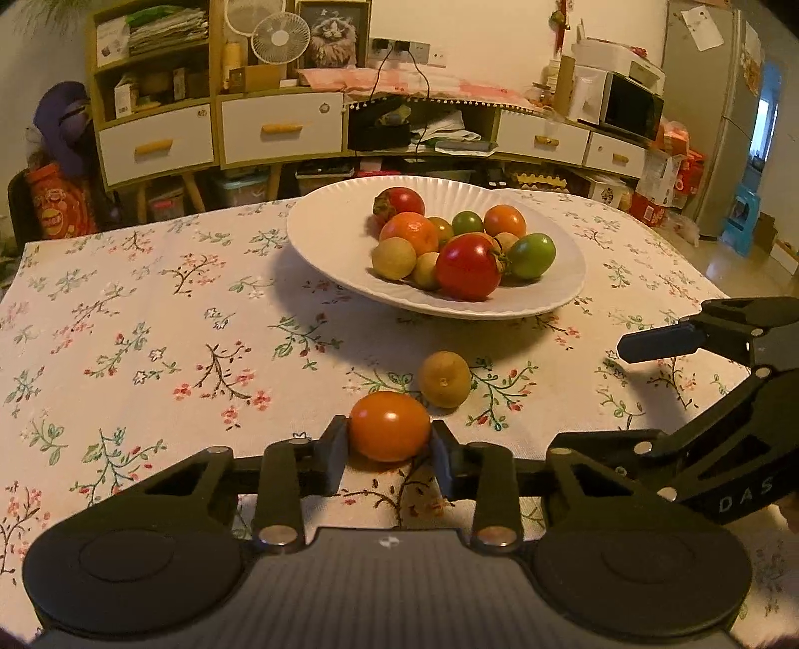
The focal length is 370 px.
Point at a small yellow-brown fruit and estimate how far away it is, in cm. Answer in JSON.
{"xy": [445, 380], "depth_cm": 17.2}
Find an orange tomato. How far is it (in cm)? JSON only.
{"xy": [390, 426], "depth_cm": 13.9}
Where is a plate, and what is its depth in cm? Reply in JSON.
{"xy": [330, 240], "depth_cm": 24.5}
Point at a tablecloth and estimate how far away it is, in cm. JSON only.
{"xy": [150, 325], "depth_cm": 20.6}
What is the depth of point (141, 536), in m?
0.05
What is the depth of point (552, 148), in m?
1.21
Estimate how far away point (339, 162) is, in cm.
109.8
